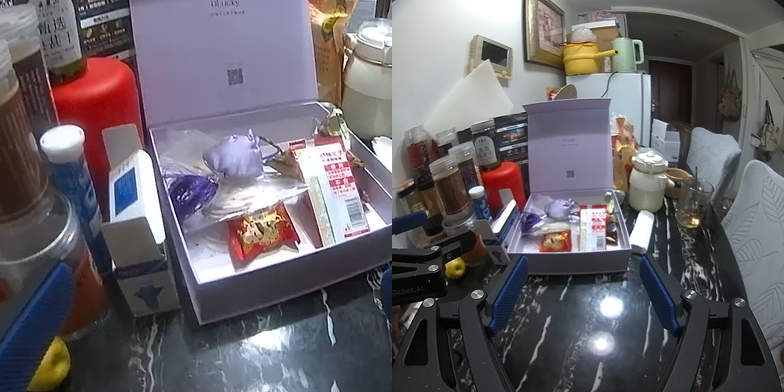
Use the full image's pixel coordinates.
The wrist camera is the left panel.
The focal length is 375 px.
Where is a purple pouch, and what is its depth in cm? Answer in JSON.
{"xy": [232, 157], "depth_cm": 37.4}
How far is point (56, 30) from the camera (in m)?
0.28
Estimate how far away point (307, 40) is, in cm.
45.6
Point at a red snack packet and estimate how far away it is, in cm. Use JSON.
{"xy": [262, 231], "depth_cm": 33.6}
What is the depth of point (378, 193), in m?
0.38
